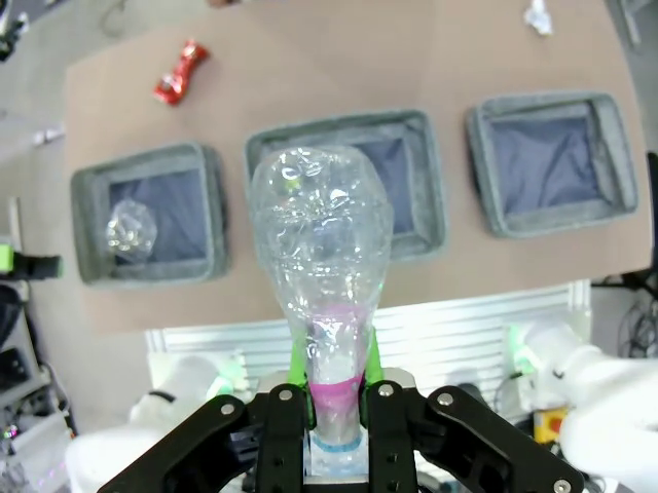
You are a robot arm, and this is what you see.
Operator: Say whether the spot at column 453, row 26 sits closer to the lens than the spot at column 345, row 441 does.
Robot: no
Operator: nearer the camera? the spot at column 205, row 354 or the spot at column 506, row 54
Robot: spot at column 506, row 54
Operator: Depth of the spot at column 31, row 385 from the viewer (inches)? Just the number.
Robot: 61.0
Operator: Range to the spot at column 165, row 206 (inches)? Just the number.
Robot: 25.1
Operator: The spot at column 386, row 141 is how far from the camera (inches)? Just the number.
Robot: 23.3
